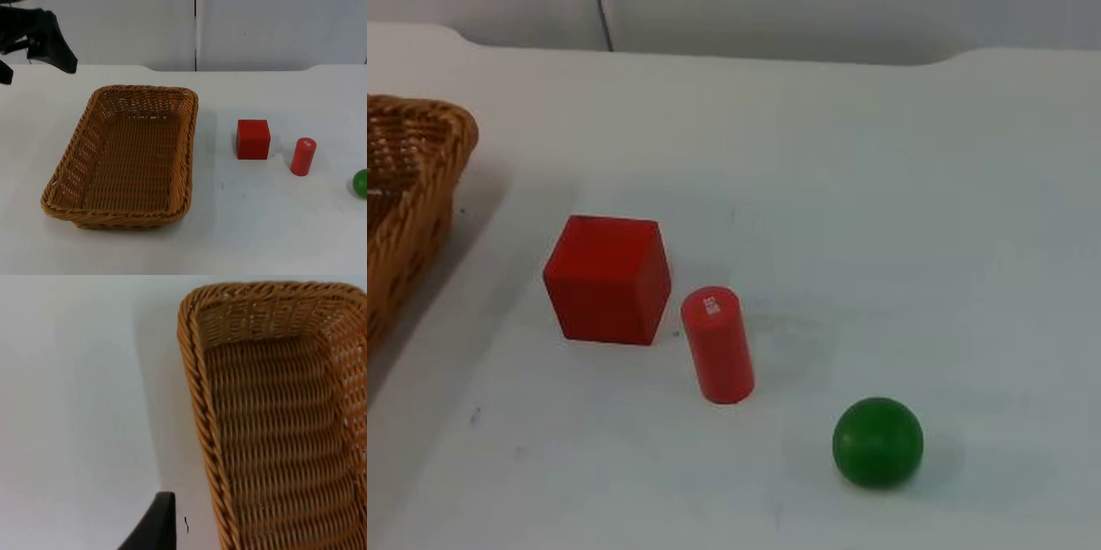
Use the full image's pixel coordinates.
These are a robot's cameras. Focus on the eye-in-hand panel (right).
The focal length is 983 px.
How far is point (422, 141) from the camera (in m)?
0.59
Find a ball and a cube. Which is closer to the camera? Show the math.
Ball: at (877, 443), depth ≈ 44.4 cm
Cube: at (607, 276), depth ≈ 49.9 cm
Compare the depths: 44.4 < 49.9
Answer: ball
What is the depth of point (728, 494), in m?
0.47
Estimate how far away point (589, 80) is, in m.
0.71
